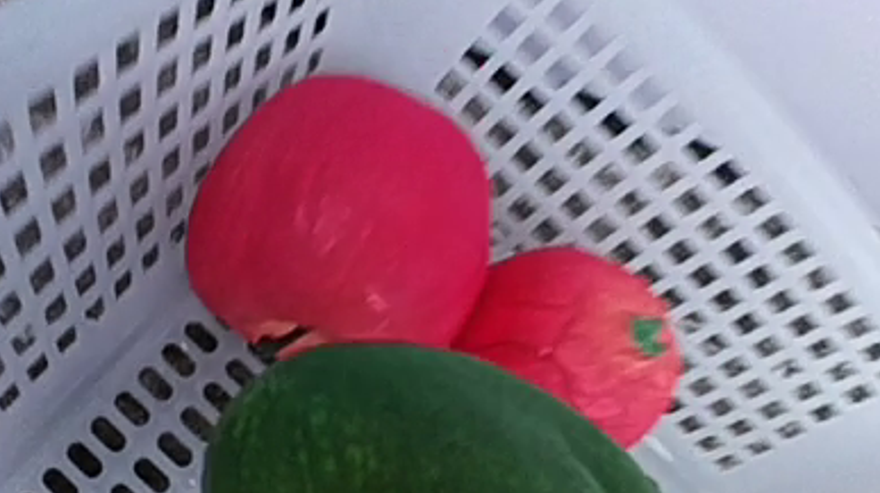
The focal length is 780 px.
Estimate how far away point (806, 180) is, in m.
0.20
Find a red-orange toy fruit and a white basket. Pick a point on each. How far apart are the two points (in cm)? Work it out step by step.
Red-orange toy fruit: at (342, 210), depth: about 15.8 cm
White basket: at (12, 375), depth: about 15.6 cm
Gap across the image: about 8.7 cm
Depth gap = 15.8 - 15.6 = 0.2 cm
Total distance = sqrt(gap across the image^2 + depth gap^2) = sqrt(8.7^2 + 0.2^2) = 8.7 cm
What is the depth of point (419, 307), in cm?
17.0
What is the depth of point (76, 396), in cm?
18.2
